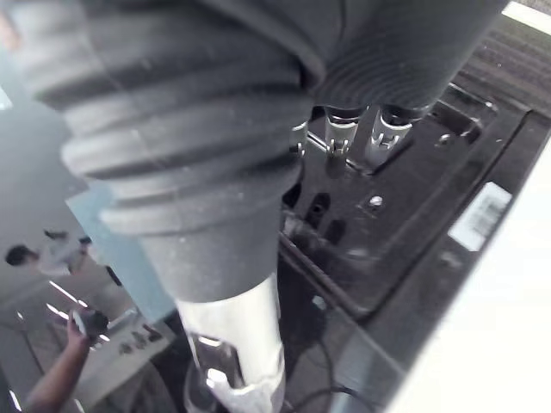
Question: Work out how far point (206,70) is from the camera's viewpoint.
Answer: 4.0 cm.

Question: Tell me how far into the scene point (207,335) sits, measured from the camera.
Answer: 6.2 cm.

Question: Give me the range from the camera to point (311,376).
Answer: 12.4 cm.

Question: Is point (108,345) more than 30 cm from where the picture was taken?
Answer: No.

